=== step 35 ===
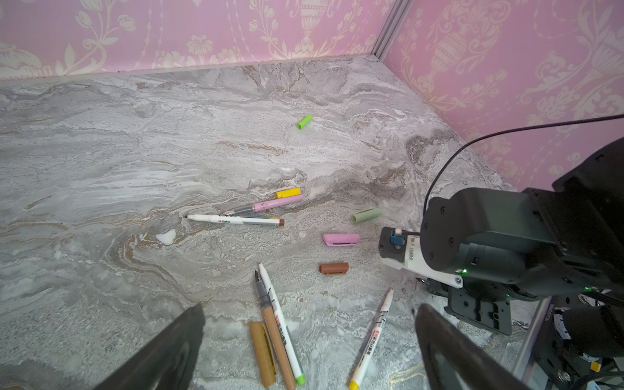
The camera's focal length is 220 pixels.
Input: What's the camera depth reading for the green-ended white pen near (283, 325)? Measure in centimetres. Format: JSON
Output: {"result_cm": 25.5}
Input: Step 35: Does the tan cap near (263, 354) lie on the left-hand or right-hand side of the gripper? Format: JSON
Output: {"result": "left"}
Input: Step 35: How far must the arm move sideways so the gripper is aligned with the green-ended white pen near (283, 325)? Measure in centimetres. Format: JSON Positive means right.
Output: {"right_cm": -2.9}
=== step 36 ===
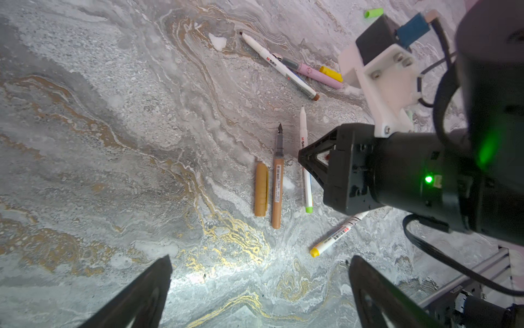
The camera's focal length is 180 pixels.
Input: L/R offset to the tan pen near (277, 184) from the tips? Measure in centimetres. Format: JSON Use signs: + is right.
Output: {"right_cm": 2.3}
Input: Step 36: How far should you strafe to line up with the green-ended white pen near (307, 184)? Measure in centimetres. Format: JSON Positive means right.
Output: {"right_cm": 6.6}
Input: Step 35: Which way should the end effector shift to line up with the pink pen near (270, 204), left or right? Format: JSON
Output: {"result": "left"}
